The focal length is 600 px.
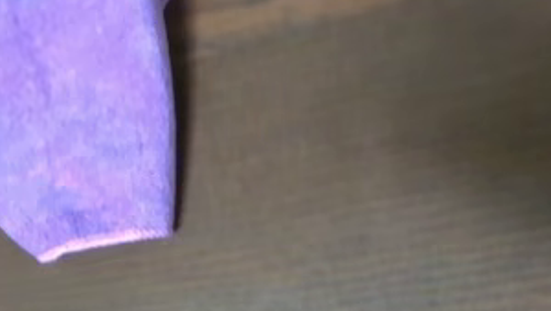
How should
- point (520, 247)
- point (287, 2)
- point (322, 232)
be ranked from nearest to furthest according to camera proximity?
point (520, 247), point (322, 232), point (287, 2)

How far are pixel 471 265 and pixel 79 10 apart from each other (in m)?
0.219

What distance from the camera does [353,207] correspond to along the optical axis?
0.837 feet

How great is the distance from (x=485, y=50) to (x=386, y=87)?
1.74 inches

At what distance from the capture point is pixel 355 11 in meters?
0.283

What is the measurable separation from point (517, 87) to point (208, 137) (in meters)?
0.140

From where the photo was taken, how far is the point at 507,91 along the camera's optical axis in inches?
9.76

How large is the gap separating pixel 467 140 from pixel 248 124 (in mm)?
100

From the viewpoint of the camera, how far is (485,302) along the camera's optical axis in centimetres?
22.5

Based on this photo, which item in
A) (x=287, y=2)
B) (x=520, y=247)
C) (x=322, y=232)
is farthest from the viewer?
(x=287, y=2)

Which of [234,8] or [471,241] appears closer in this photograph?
[471,241]

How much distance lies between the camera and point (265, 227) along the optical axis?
26.6 centimetres

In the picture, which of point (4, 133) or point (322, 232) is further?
point (4, 133)

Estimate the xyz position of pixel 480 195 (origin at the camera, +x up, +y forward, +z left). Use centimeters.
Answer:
(-1.7, 23.9, -8.3)

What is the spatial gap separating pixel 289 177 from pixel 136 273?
0.086 m

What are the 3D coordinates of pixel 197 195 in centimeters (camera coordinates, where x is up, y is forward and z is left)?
(-2.0, 28.3, 3.6)

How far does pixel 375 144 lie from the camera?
0.260 meters

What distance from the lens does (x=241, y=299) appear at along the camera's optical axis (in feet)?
0.853

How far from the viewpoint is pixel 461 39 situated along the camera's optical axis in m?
0.261

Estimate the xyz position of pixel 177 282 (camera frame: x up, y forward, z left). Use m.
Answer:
(-0.059, 0.273, 0.045)

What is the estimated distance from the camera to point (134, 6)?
0.953 feet

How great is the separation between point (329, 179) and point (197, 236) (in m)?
0.067

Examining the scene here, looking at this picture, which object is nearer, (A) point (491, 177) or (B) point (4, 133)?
(A) point (491, 177)
